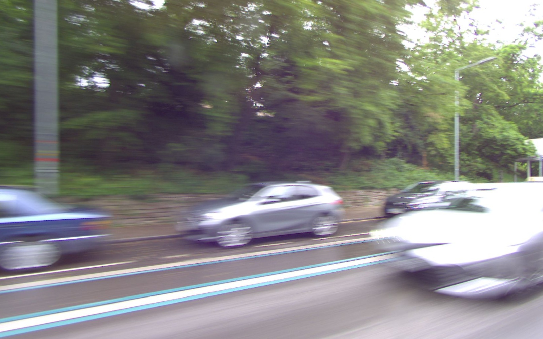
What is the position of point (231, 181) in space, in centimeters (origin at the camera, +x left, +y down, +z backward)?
(148, 44, -1229)

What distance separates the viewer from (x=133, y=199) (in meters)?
10.2

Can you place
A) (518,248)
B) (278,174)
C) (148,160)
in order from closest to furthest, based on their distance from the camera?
(518,248)
(148,160)
(278,174)

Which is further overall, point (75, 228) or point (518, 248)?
point (75, 228)

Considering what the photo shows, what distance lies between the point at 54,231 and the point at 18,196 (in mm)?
809

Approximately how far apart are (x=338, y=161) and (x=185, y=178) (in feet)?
31.6

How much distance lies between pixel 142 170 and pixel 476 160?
24987mm

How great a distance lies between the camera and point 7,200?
555 centimetres

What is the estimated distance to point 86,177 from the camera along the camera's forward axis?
9750 mm

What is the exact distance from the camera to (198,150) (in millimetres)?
15865

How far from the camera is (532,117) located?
109ft

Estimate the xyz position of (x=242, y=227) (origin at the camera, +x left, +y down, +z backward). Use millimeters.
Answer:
(670, 1276, -7549)

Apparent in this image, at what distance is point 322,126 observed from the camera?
13.0m

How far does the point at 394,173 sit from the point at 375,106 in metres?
10.1

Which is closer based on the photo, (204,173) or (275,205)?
(275,205)

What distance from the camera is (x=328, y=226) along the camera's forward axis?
29.6 ft

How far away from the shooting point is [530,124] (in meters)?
29.1

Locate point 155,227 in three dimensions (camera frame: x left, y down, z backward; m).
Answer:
(3.31, 1.59, -9.50)

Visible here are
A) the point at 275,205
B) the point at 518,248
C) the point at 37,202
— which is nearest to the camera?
the point at 518,248

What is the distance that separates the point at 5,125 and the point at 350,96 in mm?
12589

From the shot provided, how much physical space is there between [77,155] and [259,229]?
8.39 metres

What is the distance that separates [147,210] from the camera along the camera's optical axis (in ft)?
33.8

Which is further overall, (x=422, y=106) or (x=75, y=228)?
(x=422, y=106)
